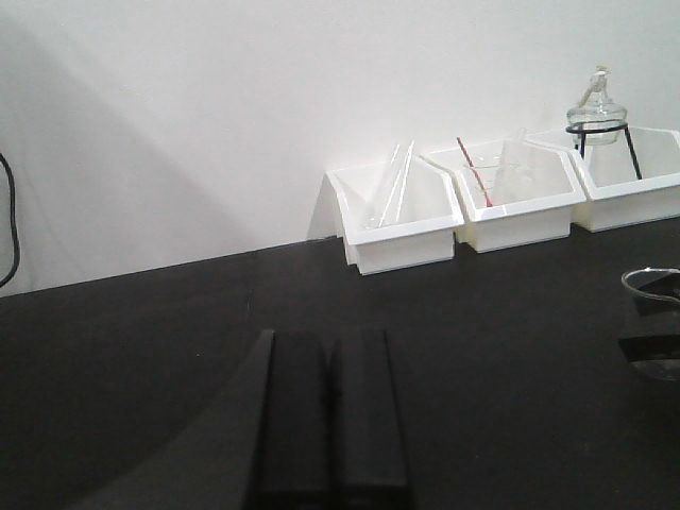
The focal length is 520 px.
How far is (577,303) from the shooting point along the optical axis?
543mm

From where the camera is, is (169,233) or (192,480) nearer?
(192,480)

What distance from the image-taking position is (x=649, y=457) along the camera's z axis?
33.4 cm

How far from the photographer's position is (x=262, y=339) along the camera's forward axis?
0.113 metres

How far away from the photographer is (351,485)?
2.87 inches

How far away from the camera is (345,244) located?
0.774 m

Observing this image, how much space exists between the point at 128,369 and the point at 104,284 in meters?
0.332

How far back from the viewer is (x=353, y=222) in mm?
681

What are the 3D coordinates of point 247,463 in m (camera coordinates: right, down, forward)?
(-0.011, 0.031, 0.071)

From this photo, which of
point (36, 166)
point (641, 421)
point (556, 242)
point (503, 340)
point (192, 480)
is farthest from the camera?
point (36, 166)

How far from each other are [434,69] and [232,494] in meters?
0.856

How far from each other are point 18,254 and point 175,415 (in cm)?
48.1

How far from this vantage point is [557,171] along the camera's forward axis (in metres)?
0.721

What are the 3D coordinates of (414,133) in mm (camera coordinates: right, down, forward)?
(143, -162, 876)

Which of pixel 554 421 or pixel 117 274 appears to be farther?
pixel 117 274

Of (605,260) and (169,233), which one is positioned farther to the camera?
(169,233)

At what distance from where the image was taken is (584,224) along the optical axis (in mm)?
733

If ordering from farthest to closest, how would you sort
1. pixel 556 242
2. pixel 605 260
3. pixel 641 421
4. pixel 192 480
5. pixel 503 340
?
pixel 556 242 → pixel 605 260 → pixel 503 340 → pixel 641 421 → pixel 192 480

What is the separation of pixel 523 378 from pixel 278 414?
398mm

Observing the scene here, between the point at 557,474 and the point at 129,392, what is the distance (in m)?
0.389

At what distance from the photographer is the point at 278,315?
25.07 inches

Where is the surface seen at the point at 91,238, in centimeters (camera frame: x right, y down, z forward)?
(-39.1, 1.3, 87.1)
